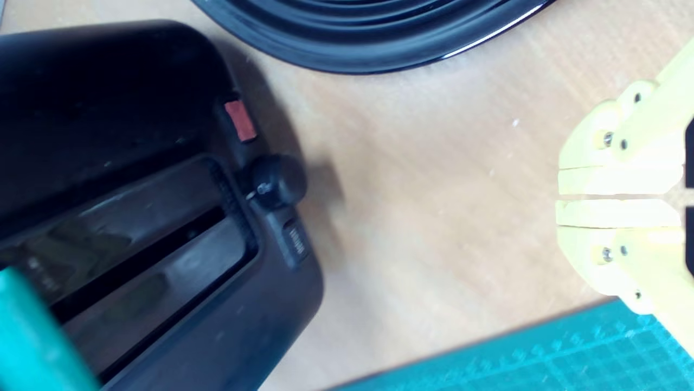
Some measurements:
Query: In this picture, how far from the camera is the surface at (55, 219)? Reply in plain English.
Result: The camera is separated from the surface at (55, 219) by 0.163 metres.
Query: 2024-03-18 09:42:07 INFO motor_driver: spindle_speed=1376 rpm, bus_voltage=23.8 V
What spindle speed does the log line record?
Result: The log line records a spindle speed of 1376 rpm.
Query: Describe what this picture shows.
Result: A black toaster-like appliance with two slots sits on a light wooden surface beside the edge of a shiny black dish, with a teal-green mat at the bottom and pale yellow gripper fingers on the right.
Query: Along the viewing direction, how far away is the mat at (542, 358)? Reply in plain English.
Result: The distance between the camera and the mat at (542, 358) comes out to 0.285 metres.
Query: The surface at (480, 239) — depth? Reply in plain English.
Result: The depth of the surface at (480, 239) is 0.274 metres.
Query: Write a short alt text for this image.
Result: Pale yellow gripper fingers near a black two-slot appliance on a wooden tabletop.
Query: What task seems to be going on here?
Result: Possibly handling something at a toaster
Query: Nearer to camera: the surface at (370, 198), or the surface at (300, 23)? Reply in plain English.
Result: For the surface at (370, 198) versus the surface at (300, 23), closer to the camera is the surface at (300, 23).
